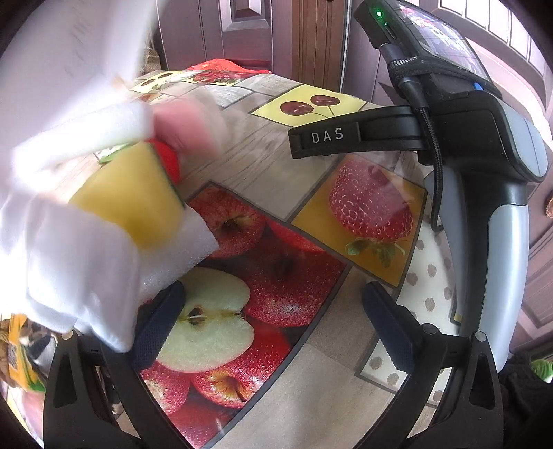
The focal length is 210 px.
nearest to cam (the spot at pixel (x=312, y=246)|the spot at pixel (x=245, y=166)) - The spot at pixel (x=312, y=246)
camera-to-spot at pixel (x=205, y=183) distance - 16 centimetres
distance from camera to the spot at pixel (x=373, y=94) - 41 centimetres
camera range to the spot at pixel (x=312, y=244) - 13 centimetres
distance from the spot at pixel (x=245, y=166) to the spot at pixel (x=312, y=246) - 9 centimetres
